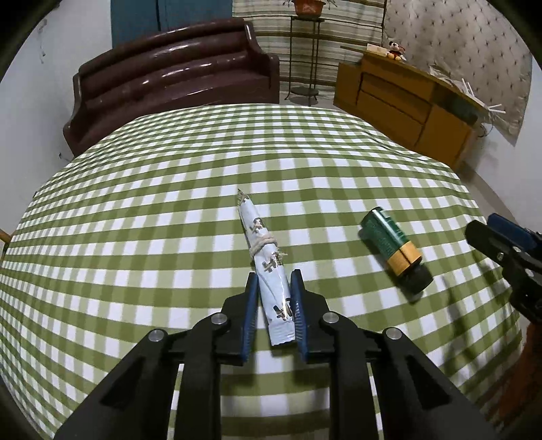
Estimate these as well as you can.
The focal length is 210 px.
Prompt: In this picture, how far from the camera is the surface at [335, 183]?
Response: Looks like 19.3 cm.

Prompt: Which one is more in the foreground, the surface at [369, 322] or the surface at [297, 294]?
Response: Should be the surface at [297, 294].

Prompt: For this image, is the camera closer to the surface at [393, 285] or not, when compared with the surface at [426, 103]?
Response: Yes

